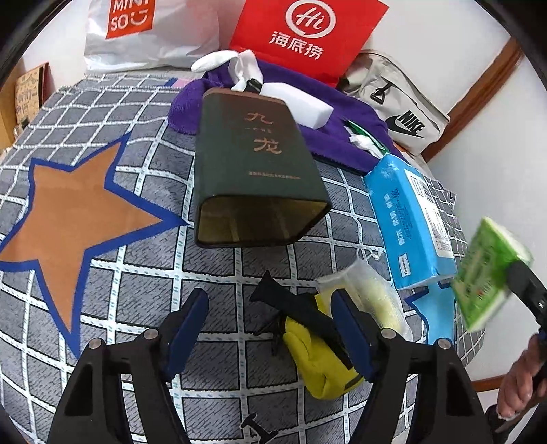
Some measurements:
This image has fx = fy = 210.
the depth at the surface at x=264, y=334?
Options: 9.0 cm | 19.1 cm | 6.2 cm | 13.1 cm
13.1 cm
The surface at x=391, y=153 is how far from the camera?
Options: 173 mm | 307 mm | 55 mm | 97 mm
307 mm
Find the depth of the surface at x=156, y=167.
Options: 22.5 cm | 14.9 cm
14.9 cm
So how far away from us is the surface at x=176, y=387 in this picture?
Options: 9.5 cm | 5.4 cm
9.5 cm
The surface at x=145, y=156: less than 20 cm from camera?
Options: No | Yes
Yes
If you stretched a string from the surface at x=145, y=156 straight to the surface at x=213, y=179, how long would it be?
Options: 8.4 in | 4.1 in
4.1 in
